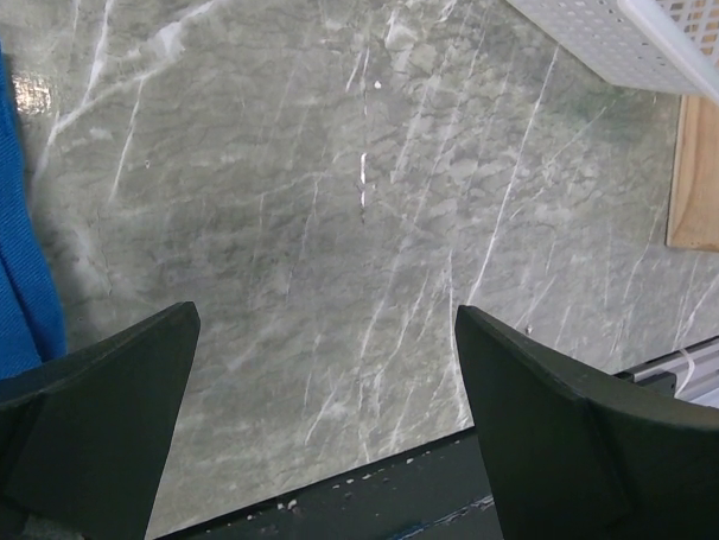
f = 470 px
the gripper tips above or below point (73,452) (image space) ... above
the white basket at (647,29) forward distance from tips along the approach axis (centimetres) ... 16.9
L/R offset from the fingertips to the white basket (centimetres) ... right by 16.4
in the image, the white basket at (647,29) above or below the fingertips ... above
